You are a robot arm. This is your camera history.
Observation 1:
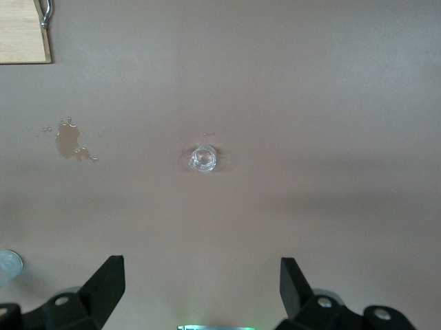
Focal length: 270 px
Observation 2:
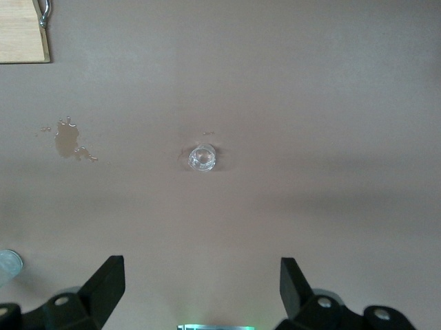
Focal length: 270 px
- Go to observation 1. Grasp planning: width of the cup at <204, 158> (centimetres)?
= 5.4
